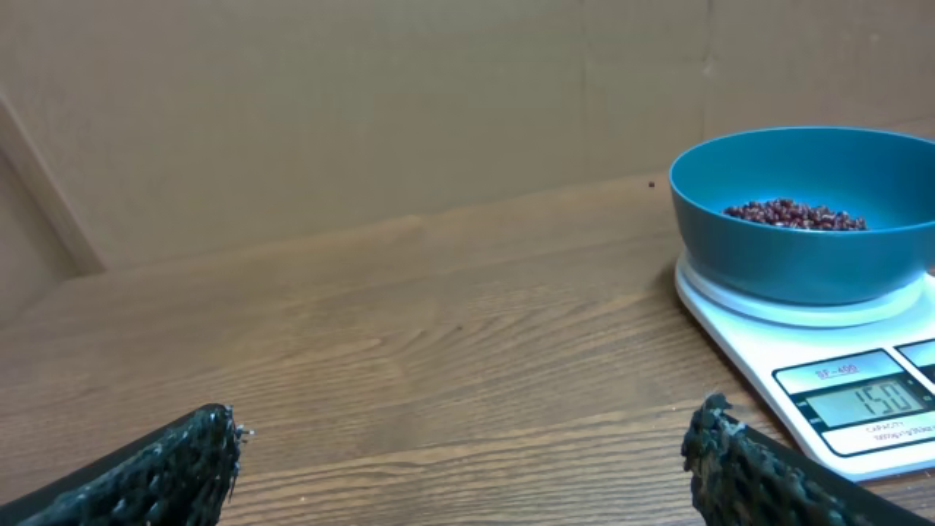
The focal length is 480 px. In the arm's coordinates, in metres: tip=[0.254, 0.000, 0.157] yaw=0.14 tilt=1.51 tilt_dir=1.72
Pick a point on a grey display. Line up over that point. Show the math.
Grey display: pixel (865, 395)
Where the gripper would land: below the picture
Error right in the picture ≈ 0.194 m
Error up in the picture ≈ 0.119 m
Picture right, in the arm's axes = (cos(yaw), sin(yaw)) = (cos(0.14), sin(0.14)) = (0.990, 0.140)
Picture up, in the arm's axes = (-sin(yaw), cos(yaw)) = (-0.140, 0.990)
Move = error right · picture right + error up · picture up = 0.194 · (0.990, 0.140) + 0.119 · (-0.140, 0.990) = (0.175, 0.145) m
New position = tip + move = (0.254, 0.000) + (0.175, 0.145) = (0.429, 0.145) m
Distance to move = √(0.175² + 0.145²) = 0.227 m
Lined up to begin with (within 0.02 m)? 0.227 ≥ 0.02, so no
